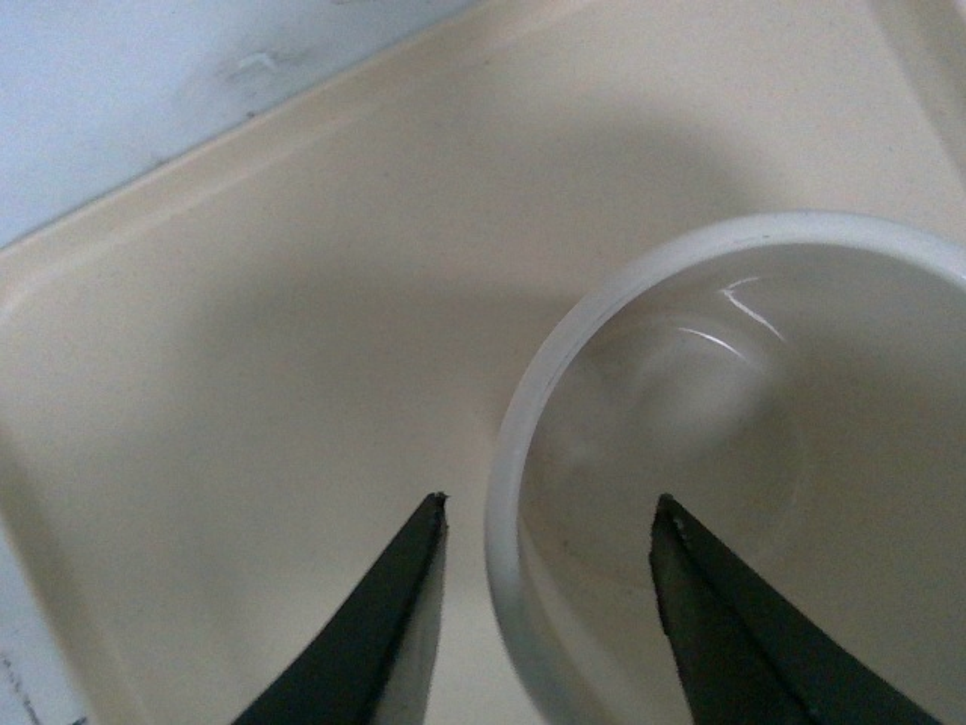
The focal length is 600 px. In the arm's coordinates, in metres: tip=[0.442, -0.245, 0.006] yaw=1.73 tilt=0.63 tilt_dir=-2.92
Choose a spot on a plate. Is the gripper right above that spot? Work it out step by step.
Plate: pixel (273, 348)
Spot straight below the gripper: (535, 498)
Error right in the picture: about -0.072 m
Error up in the picture: about 0.035 m
Picture right, in the arm's axes = (cos(yaw), sin(yaw)) = (cos(1.73), sin(1.73)) = (-0.159, 0.987)
Picture up, in the arm's axes = (-sin(yaw), cos(yaw)) = (-0.987, -0.159)
Move = error right * picture right + error up * picture up = -0.072 * (-0.159, 0.987) + 0.035 * (-0.987, -0.159) = (-0.023, -0.077) m
Goal = tip + move = (0.442, -0.245) + (-0.023, -0.077) = (0.419, -0.322) m
Length of the move = sqrt((-0.023)^2 + (-0.077)^2) = 0.080 m
Lined up (within 0.02 m)? 0.080 >= 0.02, so no
